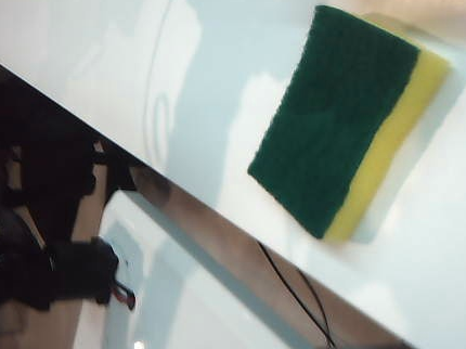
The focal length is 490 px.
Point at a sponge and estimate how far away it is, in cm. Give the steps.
Pixel: (362, 86)
Edges: (294, 218), (386, 31)
Span in pixels = sqrt((386 - 294)^2 + (218 - 31)^2) = 208 px
Real span ≈ 10.0 cm
Distance = focal length * real span / span in pixels = 490 * 10.0 / 208 = 23.6 cm
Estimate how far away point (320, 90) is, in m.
0.255
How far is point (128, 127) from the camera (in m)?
0.488
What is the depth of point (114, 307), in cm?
50.4
